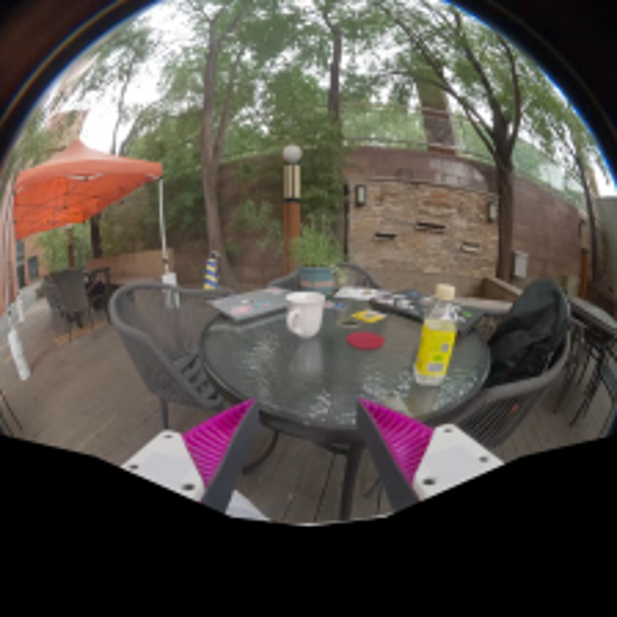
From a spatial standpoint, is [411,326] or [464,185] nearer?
[411,326]

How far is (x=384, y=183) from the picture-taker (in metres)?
3.053

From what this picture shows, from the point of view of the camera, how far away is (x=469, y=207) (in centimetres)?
297.0

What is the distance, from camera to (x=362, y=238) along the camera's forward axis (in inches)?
132.92

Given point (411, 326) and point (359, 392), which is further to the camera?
point (411, 326)

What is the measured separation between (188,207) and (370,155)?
9.407 feet

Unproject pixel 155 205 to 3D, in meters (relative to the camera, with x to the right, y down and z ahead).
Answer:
(-2.665, -1.760, 3.233)

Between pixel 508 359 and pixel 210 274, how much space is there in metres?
3.461

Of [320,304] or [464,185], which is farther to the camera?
[464,185]

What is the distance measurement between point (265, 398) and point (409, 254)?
3539 millimetres

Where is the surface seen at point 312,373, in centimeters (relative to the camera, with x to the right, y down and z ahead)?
(0.5, 12.1, 43.1)

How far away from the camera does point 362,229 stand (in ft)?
10.933

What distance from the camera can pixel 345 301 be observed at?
86.6cm

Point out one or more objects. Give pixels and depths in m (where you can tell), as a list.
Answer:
- white cap (444, 293): 0.340 m
- white cup (304, 315): 0.552 m
- orange canopy (70, 188)
- black bag (532, 331)
- round glass patio table (326, 381)
- stone wall (428, 216): 3.137 m

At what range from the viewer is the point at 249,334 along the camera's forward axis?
1.935 feet

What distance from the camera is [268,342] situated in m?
0.548

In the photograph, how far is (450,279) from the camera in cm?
344.4

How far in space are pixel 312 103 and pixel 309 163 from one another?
106.7 centimetres
